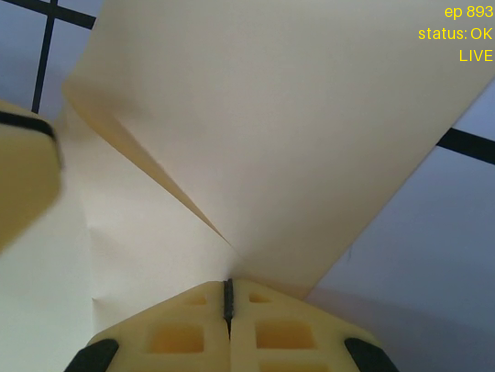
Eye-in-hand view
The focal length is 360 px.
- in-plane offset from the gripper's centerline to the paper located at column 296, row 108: 1.5 centimeters to the right / 4.7 centimeters up
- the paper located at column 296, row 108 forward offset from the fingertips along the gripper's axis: 1.2 centimeters
